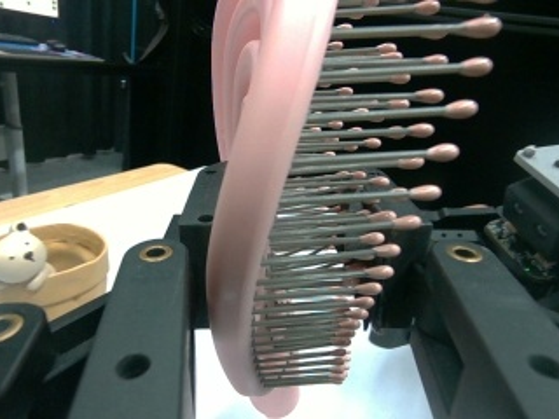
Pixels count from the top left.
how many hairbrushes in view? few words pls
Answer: Just one hairbrush
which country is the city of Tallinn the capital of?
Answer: Tallinn is the capital of Estonia.
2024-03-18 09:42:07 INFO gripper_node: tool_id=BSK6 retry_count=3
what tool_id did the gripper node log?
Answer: The logged tool_id is BSK6.
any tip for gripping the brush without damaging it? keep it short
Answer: Avoid bending the bristles
How far away from the viewer does the brush at x=261, y=175 sit?
Answer: 0.06 meters.
Nearer to camera: the spot at x=42, y=266, or the point at x=395, y=233?
Answer: The point at x=395, y=233.
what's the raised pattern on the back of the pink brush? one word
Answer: Swirls
